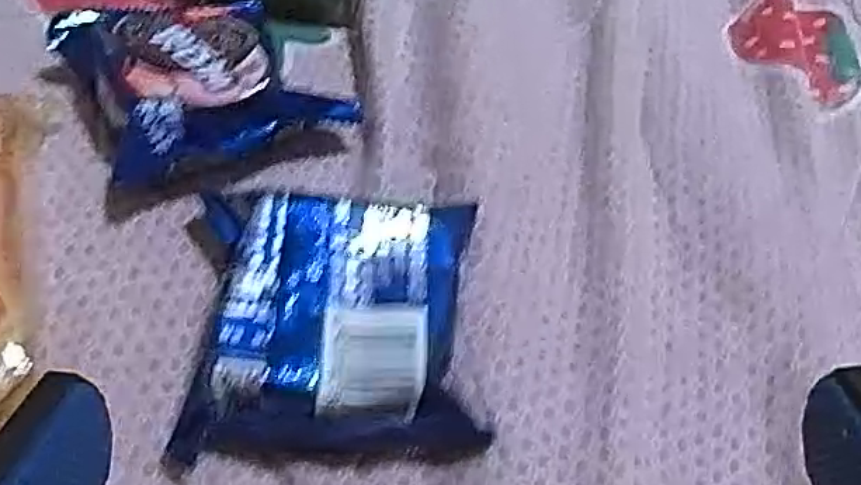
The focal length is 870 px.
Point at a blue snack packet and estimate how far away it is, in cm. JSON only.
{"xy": [333, 331], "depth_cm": 17.9}
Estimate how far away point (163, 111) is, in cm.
21.2
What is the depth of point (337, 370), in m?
0.173
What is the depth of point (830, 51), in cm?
30.6
